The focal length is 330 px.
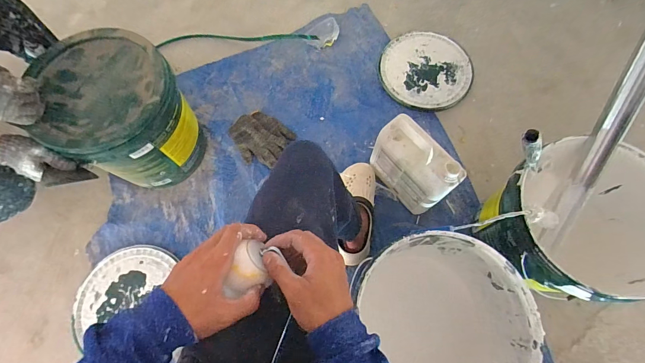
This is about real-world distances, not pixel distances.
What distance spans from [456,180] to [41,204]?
1086 mm

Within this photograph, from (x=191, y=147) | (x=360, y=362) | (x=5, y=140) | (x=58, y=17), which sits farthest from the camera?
(x=58, y=17)

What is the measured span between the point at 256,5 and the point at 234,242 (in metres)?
1.065

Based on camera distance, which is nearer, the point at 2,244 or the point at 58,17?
the point at 2,244

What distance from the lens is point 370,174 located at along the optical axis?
898mm

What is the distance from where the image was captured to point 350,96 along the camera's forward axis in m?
1.026

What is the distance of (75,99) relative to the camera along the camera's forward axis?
2.287 feet

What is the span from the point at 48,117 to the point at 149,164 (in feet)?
0.679

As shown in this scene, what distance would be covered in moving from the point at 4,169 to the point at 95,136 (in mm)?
213

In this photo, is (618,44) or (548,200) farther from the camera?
(618,44)

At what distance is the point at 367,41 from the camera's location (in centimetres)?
109.2

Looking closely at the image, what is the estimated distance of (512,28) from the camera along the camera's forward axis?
1.103 meters

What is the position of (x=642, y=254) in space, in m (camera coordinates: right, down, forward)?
(0.629, 0.144, 0.647)

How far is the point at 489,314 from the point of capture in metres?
0.666

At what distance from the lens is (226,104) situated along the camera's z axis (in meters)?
1.031

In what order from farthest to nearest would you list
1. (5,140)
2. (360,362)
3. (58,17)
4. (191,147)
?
(58,17), (191,147), (5,140), (360,362)

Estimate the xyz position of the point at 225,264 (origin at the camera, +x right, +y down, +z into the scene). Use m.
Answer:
(-0.096, 0.083, 0.327)

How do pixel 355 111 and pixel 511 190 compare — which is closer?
pixel 511 190

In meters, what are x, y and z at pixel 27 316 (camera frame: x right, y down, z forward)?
(-0.748, 0.342, 0.836)

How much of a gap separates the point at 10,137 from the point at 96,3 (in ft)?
2.616

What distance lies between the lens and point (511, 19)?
3.657ft

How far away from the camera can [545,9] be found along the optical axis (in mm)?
1115

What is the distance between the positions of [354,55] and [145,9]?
768 mm
